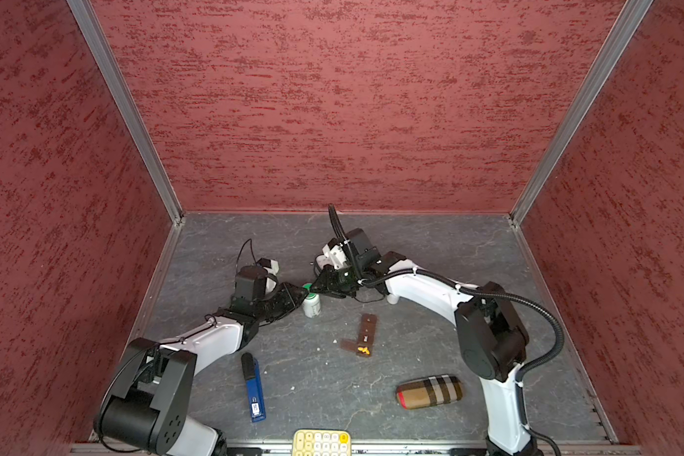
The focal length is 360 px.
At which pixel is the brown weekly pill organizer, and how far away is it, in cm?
(363, 346), 92.6 cm
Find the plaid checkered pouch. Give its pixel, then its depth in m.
(423, 392), 0.828 m
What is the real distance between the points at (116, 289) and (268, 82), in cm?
66.9
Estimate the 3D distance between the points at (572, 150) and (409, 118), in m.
0.47
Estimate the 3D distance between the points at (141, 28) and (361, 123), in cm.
57.3
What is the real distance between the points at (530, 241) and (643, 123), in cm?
51.4
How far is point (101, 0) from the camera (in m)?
0.78
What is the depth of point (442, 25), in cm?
80.0
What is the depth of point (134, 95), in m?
0.95
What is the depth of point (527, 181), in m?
1.16
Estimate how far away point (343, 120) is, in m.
0.99
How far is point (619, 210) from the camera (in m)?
0.84
